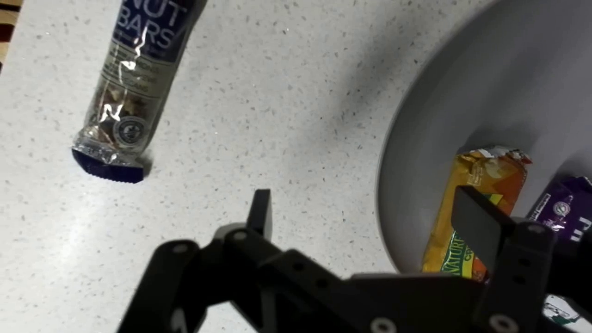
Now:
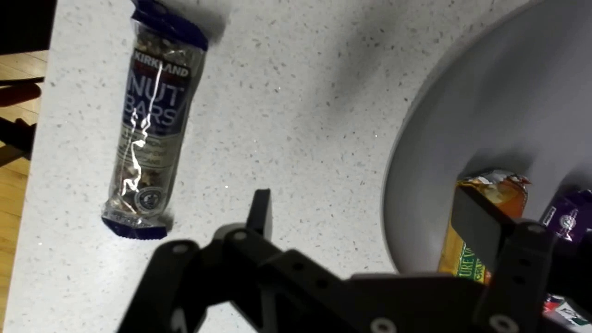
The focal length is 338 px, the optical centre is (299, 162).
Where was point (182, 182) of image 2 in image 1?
[169, 121]
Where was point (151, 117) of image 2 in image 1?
[146, 35]
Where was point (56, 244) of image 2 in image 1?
[15, 176]
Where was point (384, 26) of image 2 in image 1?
out of view
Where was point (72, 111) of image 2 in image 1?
[56, 22]
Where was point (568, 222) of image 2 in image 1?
[561, 209]
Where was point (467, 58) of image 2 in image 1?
[483, 23]
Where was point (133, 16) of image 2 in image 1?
out of view
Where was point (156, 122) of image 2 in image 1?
[150, 41]
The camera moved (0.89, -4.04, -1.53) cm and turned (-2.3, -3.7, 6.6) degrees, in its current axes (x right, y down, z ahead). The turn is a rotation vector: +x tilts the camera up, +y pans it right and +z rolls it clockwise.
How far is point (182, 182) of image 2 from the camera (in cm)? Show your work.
Match in image 1: (169, 121)
Lens distortion: small
With the camera's turn undone = (169, 121) rotated by (2.3, 3.7, -6.6) degrees = (188, 122)
Shift in y = 122 - 182 = -60 px
Pixels from centre = 122 - 162 = -40 px
Depth = (focal length · move down - pixels from centre · move ahead) / shift = (338 · (-4.04) - (-40) · (-1.53)) / (-60) = (-1365.52 - 61.2) / (-60) = -1426.72 / (-60) = 23.8 cm
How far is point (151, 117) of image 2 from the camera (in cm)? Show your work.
Match in image 1: (146, 35)
Lens distortion: small
With the camera's turn undone = (146, 35) rotated by (2.3, 3.7, -6.6) degrees = (156, 40)
Shift in y = 40 - 117 = -77 px
Pixels from centre = 40 - 162 = -122 px
Depth = (focal length · move down - pixels from centre · move ahead) / shift = (338 · (-4.04) - (-122) · (-1.53)) / (-77) = (-1365.52 - 186.66) / (-77) = -1552.18 / (-77) = 20.2 cm
